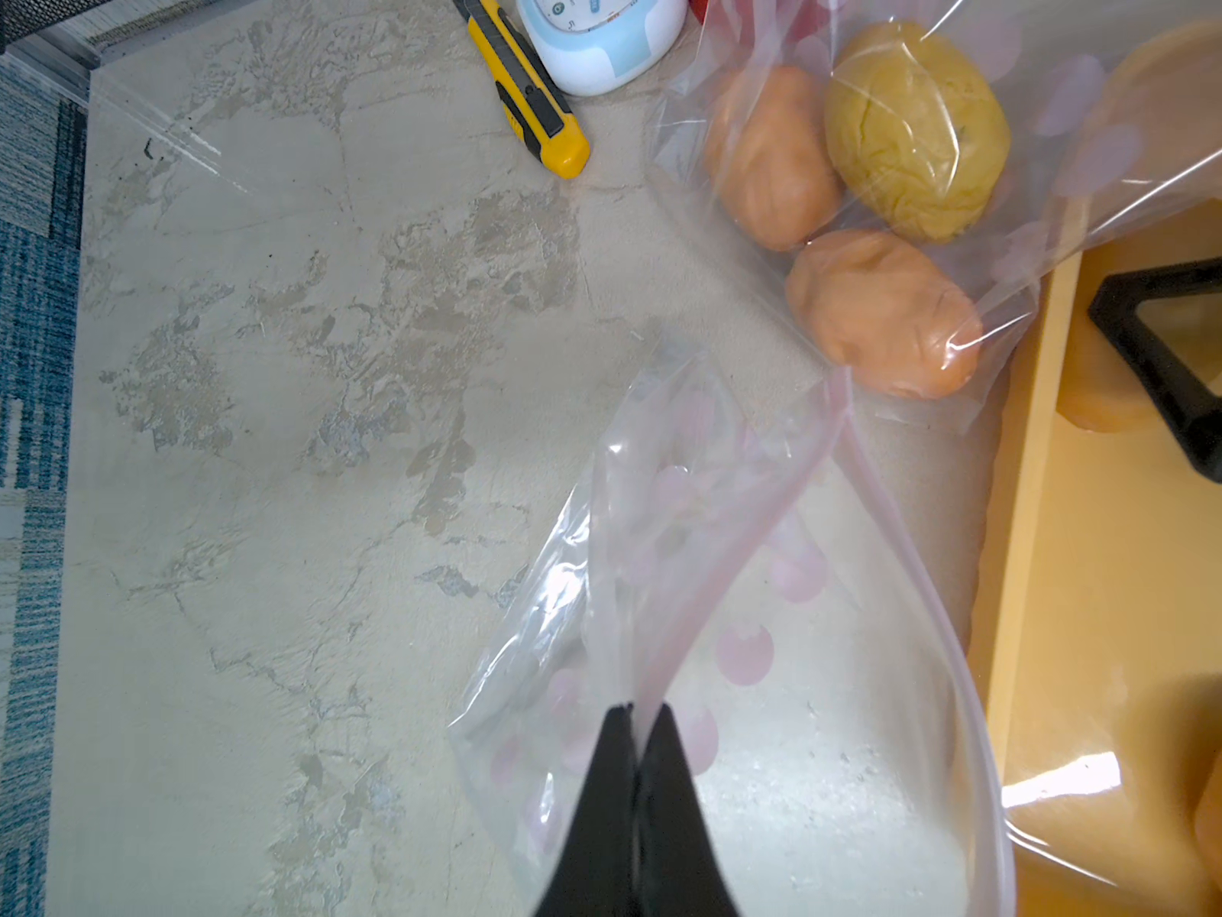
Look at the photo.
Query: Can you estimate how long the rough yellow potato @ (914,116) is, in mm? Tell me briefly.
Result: 83mm or so.
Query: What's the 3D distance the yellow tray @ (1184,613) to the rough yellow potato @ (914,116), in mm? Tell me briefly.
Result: It's about 237mm.
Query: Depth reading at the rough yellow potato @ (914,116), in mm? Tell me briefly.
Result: 198mm, roughly.
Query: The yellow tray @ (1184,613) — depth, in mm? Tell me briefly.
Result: 230mm, roughly.
